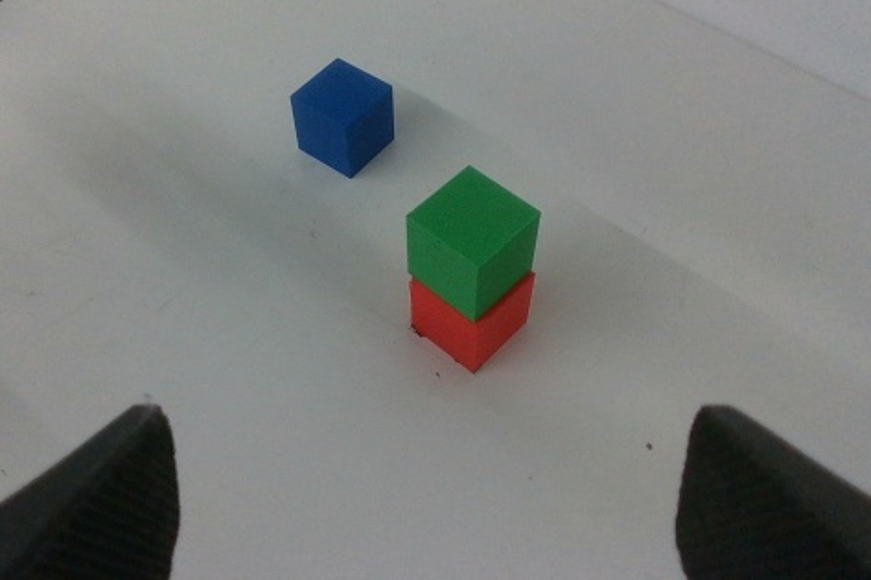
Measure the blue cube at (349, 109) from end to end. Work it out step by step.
Actual size ≈ 7.0 cm
Endpoints: (307, 152), (378, 82)
Size in the image = √((378 - 307)² + (152 - 82)²) = 100 px
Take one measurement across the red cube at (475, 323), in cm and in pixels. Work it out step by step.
Actual size ≈ 6.6 cm
Endpoints: (414, 326), (526, 321)
Size in the image = √((526 - 414)² + (326 - 321)²) = 112 px
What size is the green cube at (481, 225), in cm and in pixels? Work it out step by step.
Actual size ≈ 6.6 cm
Endpoints: (433, 289), (508, 191)
Size in the image = √((508 - 433)² + (289 - 191)²) = 123 px
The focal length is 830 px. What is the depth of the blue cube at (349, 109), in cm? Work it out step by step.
Depth = focal length · actual size / size in the image = 830 · 7.0 / 100 = 58.1 cm
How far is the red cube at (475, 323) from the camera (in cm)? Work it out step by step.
Depth = focal length · actual size / size in the image = 830 · 6.6 / 112 = 48.9 cm
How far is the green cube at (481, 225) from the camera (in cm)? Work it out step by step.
Depth = focal length · actual size / size in the image = 830 · 6.6 / 123 = 44.5 cm
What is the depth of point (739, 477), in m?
0.10
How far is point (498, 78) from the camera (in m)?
0.65
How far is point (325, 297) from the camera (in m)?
0.52
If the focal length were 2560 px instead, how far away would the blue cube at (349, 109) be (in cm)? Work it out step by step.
Depth = focal length · actual size / size in the image = 2560 · 7.0 / 100 = 179.2 cm
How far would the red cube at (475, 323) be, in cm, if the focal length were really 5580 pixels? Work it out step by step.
Depth = focal length · actual size / size in the image = 5580 · 6.6 / 112 = 328.8 cm
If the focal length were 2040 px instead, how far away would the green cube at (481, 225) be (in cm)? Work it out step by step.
Depth = focal length · actual size / size in the image = 2040 · 6.6 / 123 = 109.5 cm
